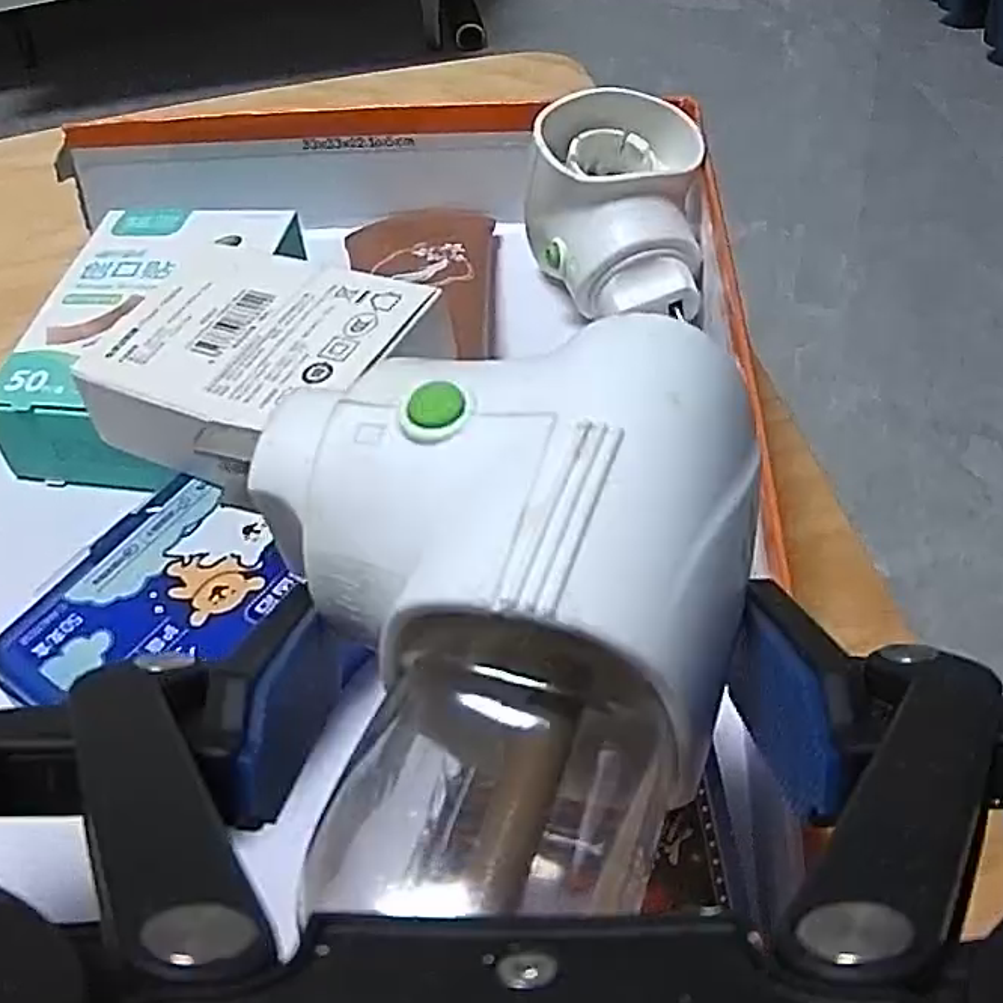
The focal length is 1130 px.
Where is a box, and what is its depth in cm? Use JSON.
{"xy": [198, 366], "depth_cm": 25.3}
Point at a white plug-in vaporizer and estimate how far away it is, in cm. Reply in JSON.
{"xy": [539, 530], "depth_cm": 11.9}
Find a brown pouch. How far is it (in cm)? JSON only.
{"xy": [423, 244], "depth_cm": 35.1}
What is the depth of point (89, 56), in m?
1.48
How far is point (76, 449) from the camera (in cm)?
29.0
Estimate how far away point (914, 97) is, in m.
1.29
